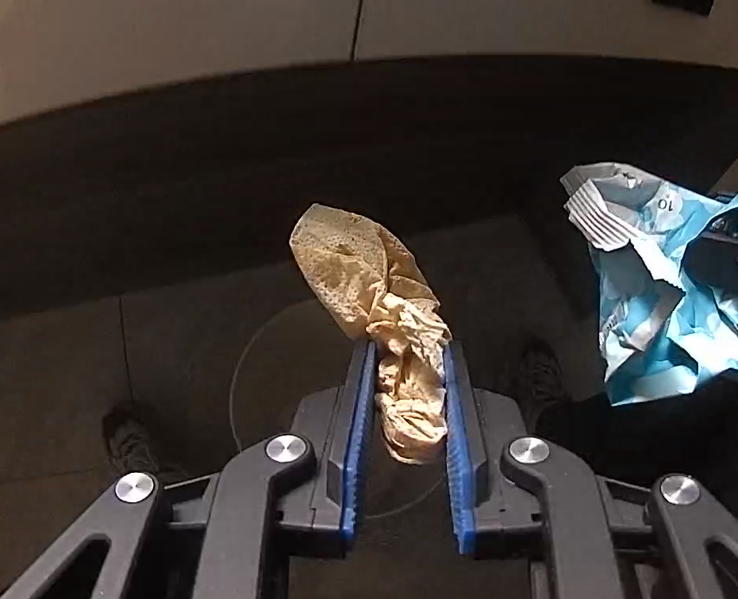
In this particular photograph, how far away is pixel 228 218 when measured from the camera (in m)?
0.682

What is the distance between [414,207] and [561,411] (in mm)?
413

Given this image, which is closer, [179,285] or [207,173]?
[207,173]

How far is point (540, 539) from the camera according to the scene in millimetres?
68

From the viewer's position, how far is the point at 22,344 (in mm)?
692

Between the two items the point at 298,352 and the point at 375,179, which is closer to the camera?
the point at 298,352

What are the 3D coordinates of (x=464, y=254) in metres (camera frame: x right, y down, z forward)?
(0.177, -0.083, 0.894)

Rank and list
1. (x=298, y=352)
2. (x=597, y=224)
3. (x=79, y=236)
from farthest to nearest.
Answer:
(x=79, y=236), (x=298, y=352), (x=597, y=224)

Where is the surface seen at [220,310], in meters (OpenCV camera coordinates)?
(-0.245, 0.022, 0.782)

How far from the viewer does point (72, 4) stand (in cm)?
14.9

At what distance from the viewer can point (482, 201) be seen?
0.862 meters

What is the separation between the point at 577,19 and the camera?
243 mm

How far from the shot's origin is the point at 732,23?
0.272 m

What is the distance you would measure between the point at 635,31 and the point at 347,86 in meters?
0.350

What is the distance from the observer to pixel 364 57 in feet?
0.764

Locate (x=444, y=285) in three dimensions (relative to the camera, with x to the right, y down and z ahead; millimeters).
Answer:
(133, -25, 858)

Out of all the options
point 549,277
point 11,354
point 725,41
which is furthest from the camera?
point 549,277

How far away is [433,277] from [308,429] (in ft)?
2.569

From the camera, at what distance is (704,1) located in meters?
0.242

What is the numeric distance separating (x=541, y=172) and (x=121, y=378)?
81.0 cm

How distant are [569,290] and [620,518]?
0.870 metres

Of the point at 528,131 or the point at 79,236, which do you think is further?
the point at 528,131

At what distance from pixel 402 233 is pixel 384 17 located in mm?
666
